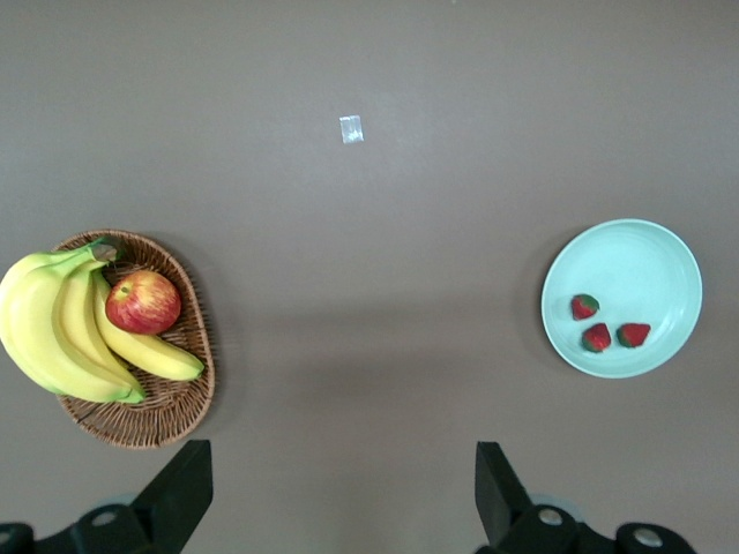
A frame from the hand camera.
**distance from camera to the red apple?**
19.5 inches

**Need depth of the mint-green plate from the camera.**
21.9 inches

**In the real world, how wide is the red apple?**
3.0 inches

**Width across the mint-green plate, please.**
7.6 inches

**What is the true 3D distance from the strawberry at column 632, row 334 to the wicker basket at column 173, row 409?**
23.2 inches

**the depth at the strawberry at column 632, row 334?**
21.7 inches

